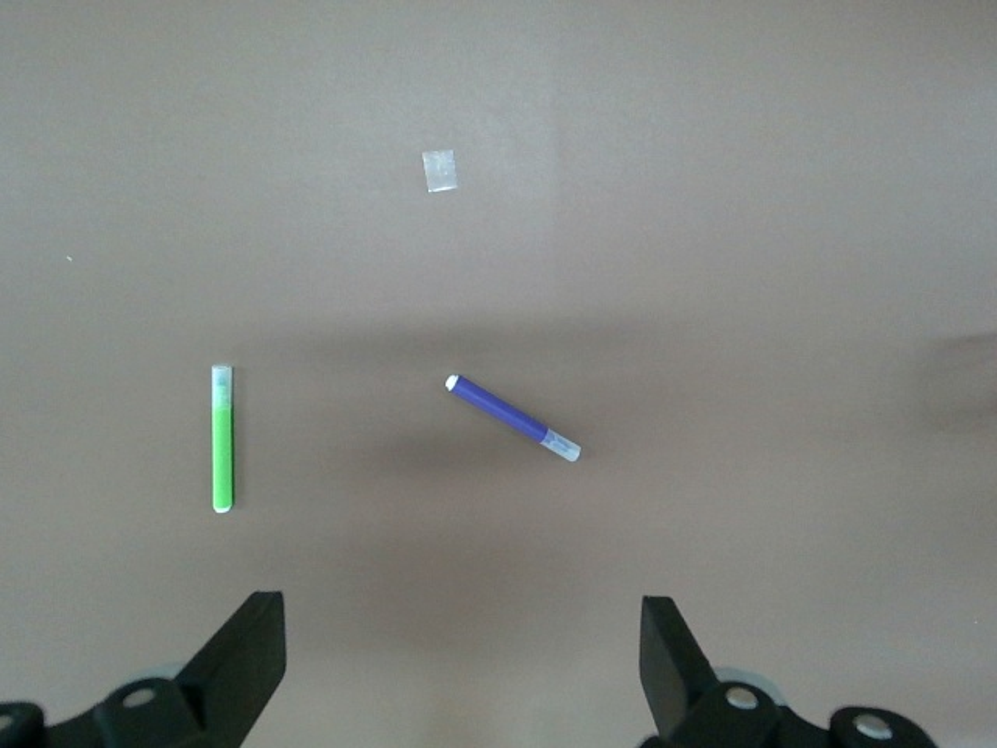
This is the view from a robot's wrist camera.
Is the small pale scrap seen at (441, 170) located at the right of the gripper, in this picture?
(1) Yes (2) No
-> 2
Say whether the purple pen seen at (458, 385) is less than 80cm from the pincer tips.
(1) No (2) Yes
-> 2
How far does the hand need to go straight ahead to be even with the small pale scrap seen at (441, 170)?
(1) 32.8cm (2) 16.3cm
-> 1
tell me up or down in the wrist image to point at the small pale scrap seen at (441, 170)
(1) up (2) down
-> 1
